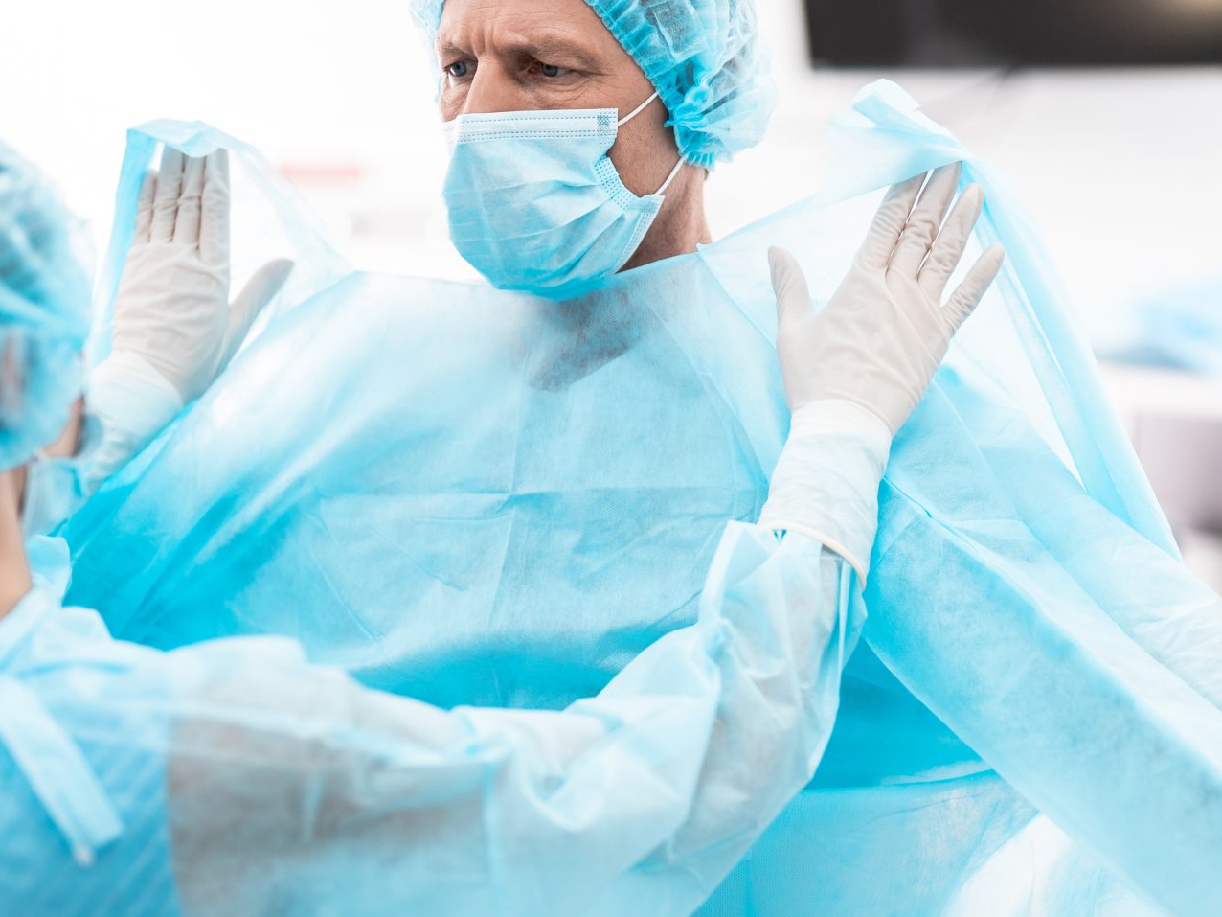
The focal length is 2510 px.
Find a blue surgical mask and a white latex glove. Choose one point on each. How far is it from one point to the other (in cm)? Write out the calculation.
Blue surgical mask: at (545, 197), depth: about 153.6 cm
White latex glove: at (171, 306), depth: about 167.7 cm
Offset in the image plane: about 26.3 cm
Depth offset = 167.7 - 153.6 = 14.1 cm
Distance = sqrt(offset in the image plane^2 + depth offset^2) = sqrt(26.3^2 + 14.1^2) = 29.8 cm
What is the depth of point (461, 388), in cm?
160.9
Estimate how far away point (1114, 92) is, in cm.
317.9
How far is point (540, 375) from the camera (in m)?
1.597
